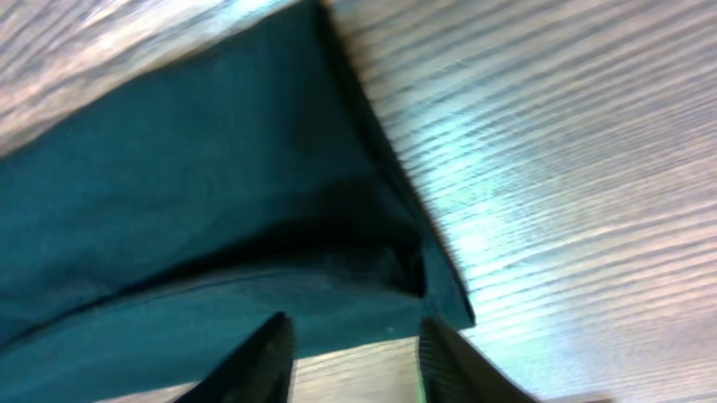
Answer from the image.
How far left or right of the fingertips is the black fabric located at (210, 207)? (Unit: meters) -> About 0.064m left.
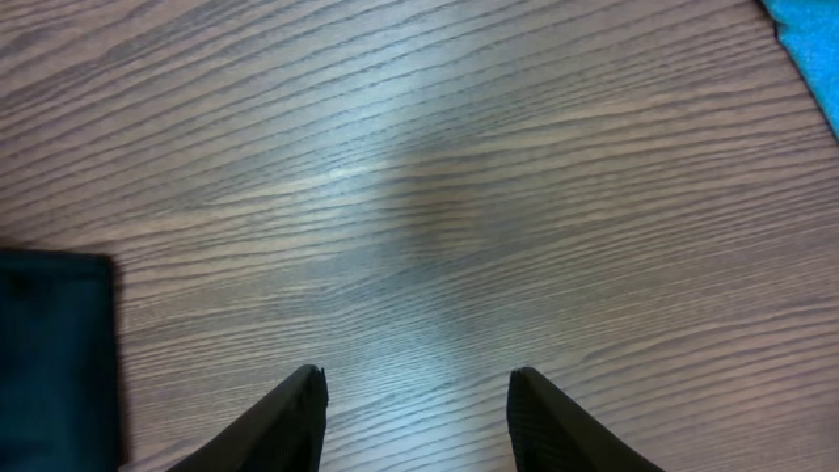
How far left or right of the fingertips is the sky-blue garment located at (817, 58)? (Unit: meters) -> About 0.236m right.
